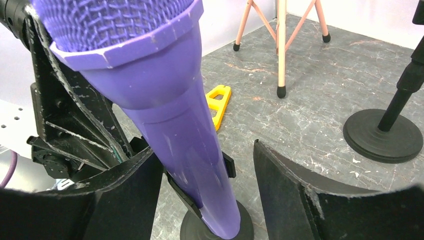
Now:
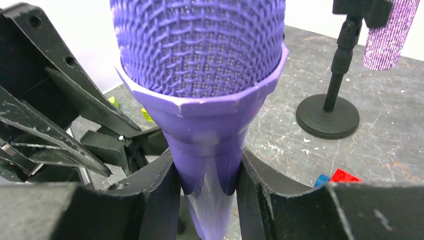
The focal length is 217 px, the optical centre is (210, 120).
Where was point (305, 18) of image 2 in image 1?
[355, 20]
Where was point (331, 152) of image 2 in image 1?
[386, 177]
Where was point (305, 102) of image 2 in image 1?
[356, 117]
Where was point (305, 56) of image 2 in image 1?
[354, 63]
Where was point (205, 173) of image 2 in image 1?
moved
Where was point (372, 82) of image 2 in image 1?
out of view
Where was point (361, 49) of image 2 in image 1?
out of view
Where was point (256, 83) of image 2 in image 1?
moved
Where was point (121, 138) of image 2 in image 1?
hidden
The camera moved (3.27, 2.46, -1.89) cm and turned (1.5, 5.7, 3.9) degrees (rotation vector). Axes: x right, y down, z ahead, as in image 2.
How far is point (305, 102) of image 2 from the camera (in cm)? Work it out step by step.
Match in image 1: (356, 117)
Lens distortion: small
With the camera's turn undone = (356, 117) rotated by (-1.5, -5.7, -3.9) degrees = (326, 114)
Shift in x = 326 - 305 = 21 px
Pixels from centre = 326 - 210 = 116 px
Depth = (focal length * move right - pixels from centre * move ahead) / shift = (217 * 3.27 - 116 * (-1.89)) / 21 = (709.59 - (-219.24)) / 21 = 928.83 / 21 = 44.2 cm
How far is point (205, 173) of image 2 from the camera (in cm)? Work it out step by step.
Match in image 1: it moved, so can't triangulate
Depth ≈ 9.6 cm
